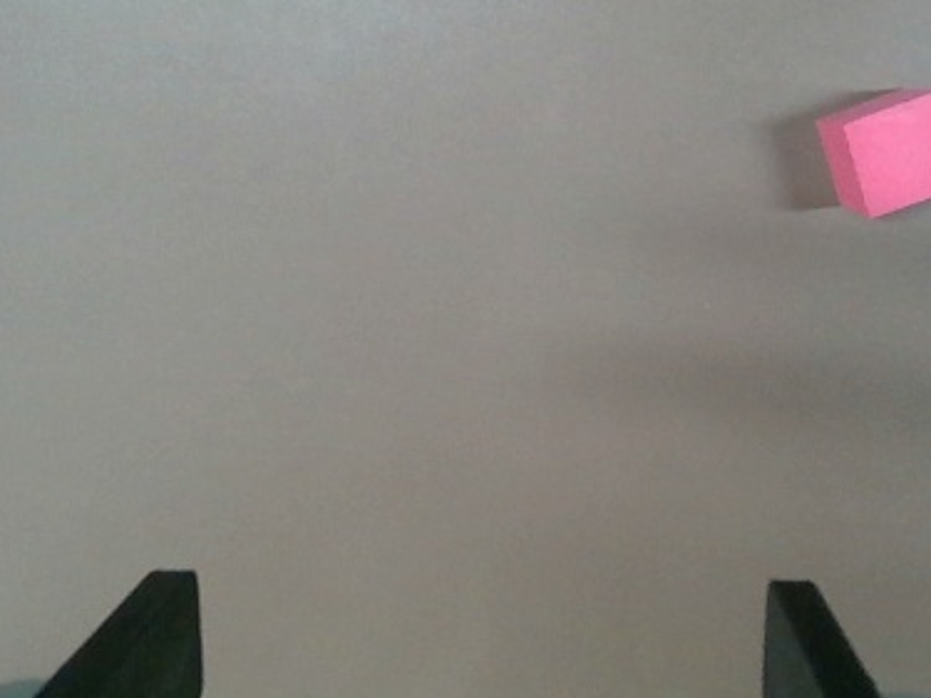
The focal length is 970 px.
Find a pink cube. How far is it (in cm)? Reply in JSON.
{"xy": [892, 155], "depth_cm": 56.2}
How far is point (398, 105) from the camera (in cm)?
62.0
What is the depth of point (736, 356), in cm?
64.8
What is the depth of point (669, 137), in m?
0.620
